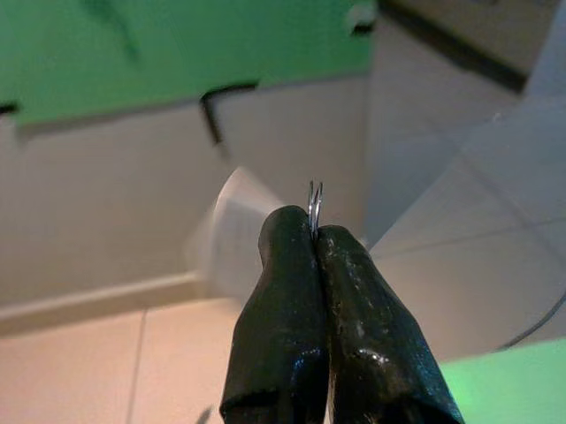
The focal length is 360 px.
From the viewpoint of this shot, is the surface at (122,252) under 40 cm away? Return a boolean.
false
From the viewpoint of this shot, is the surface at (167,412) under 100 cm away? Return a boolean.
true
From the viewpoint of this shot, is the surface at (229,67) under 31 cm away? Return a boolean.
false
From the viewpoint of this shot, is the surface at (235,46) under 30 cm away? Return a boolean.
false
From the viewpoint of this shot, is the surface at (210,142) under 40 cm away? Return a boolean.
false
From the viewpoint of this shot, is the surface at (232,89) under 30 cm away? Return a boolean.
false
Find the depth of the surface at (74,386).
80.4 cm
how far apart the surface at (229,67) and the surface at (122,252)
51.1 cm
